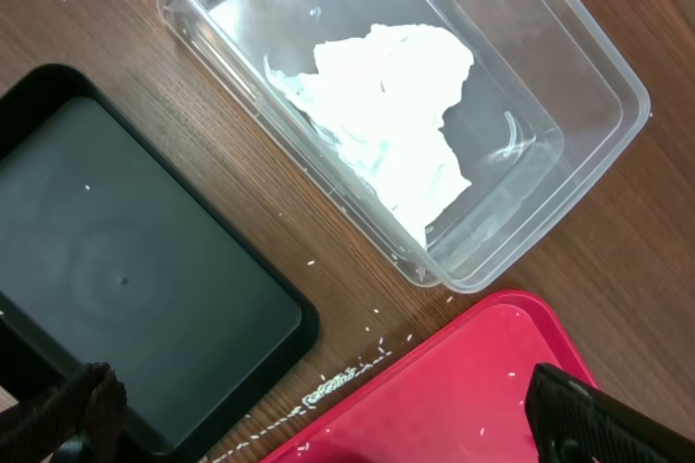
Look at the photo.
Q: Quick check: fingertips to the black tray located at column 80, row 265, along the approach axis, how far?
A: 21 cm
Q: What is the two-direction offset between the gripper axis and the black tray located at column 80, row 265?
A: left 19 cm, then down 9 cm
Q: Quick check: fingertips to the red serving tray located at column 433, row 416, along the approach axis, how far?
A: 19 cm
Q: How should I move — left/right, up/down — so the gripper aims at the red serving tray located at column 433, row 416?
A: right 9 cm, then down 23 cm
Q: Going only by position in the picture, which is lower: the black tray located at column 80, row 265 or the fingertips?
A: the fingertips
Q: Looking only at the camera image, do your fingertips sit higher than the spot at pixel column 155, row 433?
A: yes
